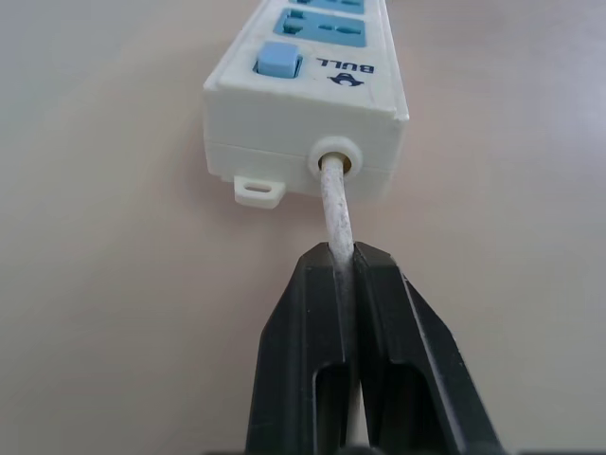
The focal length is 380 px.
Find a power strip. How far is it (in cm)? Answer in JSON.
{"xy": [306, 85], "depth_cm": 11.1}
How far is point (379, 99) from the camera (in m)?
0.111
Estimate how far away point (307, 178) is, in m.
0.123
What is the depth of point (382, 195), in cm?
12.5
